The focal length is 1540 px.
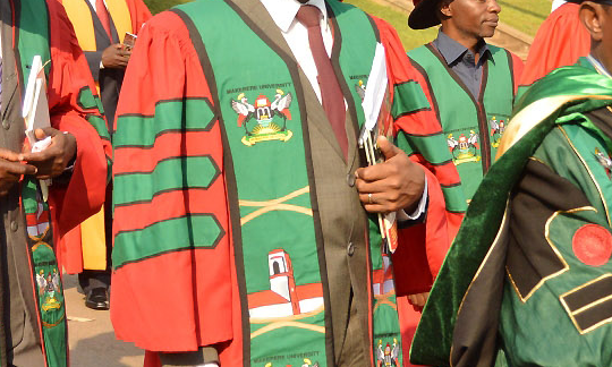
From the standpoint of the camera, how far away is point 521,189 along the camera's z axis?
11.0 feet

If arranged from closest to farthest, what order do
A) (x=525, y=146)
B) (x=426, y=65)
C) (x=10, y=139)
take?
(x=525, y=146) < (x=10, y=139) < (x=426, y=65)

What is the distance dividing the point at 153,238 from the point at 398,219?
704 mm

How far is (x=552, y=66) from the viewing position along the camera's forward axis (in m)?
7.53

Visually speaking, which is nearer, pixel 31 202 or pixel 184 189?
pixel 184 189

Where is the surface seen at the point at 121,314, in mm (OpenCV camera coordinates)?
(-453, 322, 3762)

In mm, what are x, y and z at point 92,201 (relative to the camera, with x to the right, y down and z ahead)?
(-675, 55, 4838)

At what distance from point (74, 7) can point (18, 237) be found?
679cm

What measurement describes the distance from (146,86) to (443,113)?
3.15 metres

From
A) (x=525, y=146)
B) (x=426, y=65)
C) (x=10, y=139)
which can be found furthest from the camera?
(x=426, y=65)

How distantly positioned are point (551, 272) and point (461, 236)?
0.22 metres

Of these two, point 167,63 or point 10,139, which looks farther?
point 10,139

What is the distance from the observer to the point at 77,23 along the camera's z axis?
11150 mm

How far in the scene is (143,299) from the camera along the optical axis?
370 cm

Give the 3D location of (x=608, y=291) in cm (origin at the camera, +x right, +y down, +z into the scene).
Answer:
(62, 22, 317)

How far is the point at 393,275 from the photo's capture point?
13.6ft

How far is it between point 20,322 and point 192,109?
117 centimetres

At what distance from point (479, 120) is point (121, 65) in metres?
4.23

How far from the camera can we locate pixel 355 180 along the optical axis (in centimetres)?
386

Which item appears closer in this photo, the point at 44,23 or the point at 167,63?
the point at 167,63

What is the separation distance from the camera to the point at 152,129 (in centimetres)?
379

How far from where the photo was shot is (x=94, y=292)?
1081cm

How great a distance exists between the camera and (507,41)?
1306 inches
